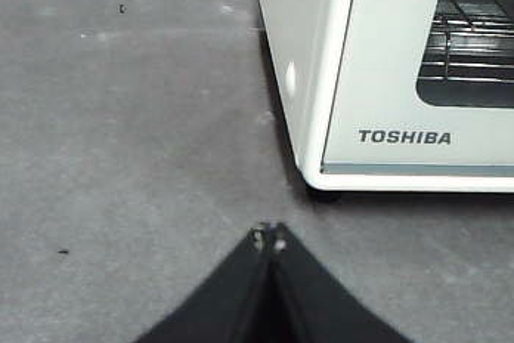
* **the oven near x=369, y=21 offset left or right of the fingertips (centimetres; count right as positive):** 3.7
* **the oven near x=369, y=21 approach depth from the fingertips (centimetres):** 14.2
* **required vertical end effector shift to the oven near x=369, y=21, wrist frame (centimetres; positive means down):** -1.4
